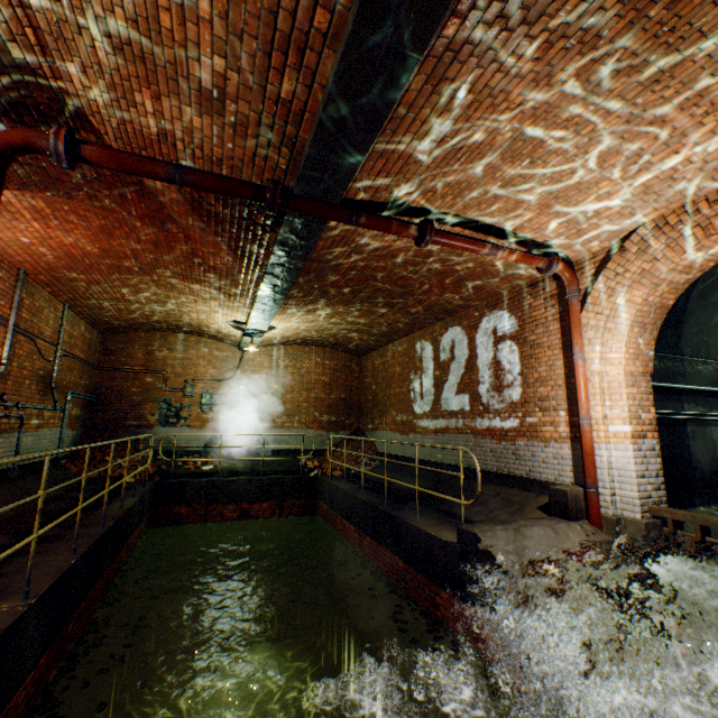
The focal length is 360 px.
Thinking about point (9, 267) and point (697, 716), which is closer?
point (697, 716)

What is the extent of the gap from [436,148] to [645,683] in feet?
17.6

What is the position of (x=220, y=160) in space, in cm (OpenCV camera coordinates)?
(-162, -231, 420)

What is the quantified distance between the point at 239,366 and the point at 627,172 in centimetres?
1223

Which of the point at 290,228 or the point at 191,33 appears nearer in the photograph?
the point at 191,33

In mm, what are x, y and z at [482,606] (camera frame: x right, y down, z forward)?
(1511, 3015, 4375)

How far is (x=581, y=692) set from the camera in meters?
3.38

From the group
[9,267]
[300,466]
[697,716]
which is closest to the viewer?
[697,716]

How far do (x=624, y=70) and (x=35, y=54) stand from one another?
5.18 m

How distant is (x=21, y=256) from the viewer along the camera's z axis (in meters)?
6.46

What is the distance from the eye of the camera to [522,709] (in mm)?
3648

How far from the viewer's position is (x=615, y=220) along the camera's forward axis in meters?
5.16

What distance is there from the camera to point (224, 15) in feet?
8.84

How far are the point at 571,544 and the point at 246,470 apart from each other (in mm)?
9590

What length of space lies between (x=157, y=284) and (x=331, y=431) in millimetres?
8399

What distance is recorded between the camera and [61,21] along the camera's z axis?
2891 mm

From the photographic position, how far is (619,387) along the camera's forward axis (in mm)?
5391

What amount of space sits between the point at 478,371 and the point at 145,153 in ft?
23.5

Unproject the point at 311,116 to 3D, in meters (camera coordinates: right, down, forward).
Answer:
(-0.44, -2.27, 3.35)

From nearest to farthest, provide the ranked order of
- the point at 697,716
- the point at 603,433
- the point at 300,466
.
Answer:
the point at 697,716 → the point at 603,433 → the point at 300,466

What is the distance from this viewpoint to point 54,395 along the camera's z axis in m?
8.67

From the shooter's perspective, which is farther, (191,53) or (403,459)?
(403,459)

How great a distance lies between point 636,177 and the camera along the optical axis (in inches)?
175
